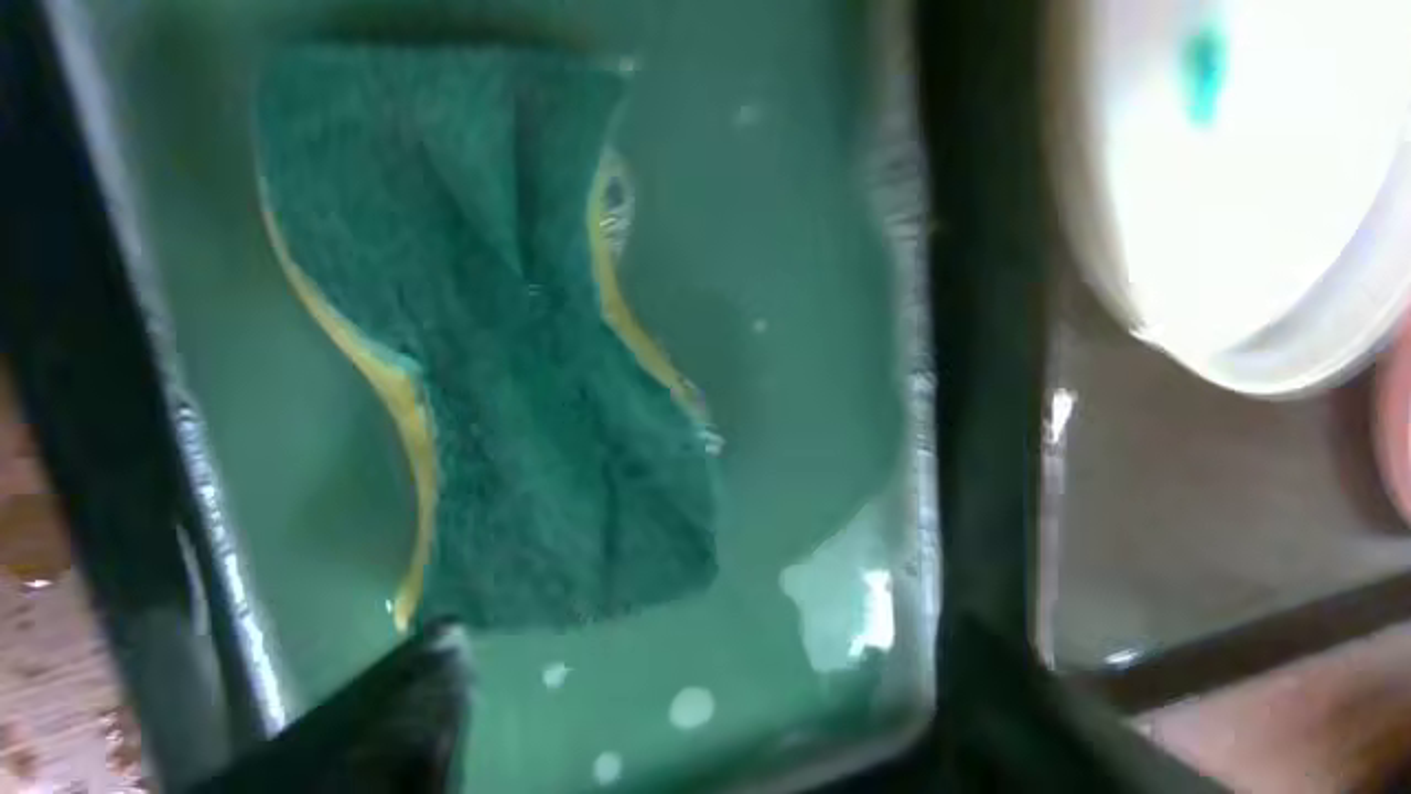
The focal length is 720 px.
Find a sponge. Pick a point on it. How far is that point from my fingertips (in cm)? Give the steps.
Where the fingertips would meet: pixel (705, 650), depth: about 9.5 cm
Sponge: pixel (497, 378), depth: about 14.5 cm
Forward = object depth - fingertip depth = 14.5 - 9.5 = 5.0 cm
Right of the fingertips: about -4.3 cm
Down from the fingertips: about -3.8 cm
Distance = sqrt(forward^2 + right^2 + down^2) = sqrt(5.0^2 + (-4.3)^2 + (-3.8)^2) = 7.6 cm
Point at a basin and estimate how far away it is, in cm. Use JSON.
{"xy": [847, 398], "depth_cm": 19.4}
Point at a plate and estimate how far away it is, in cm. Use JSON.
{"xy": [1233, 179], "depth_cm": 22.7}
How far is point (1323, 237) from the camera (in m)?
0.243
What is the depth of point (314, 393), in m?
0.152
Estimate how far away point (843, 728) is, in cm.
21.1
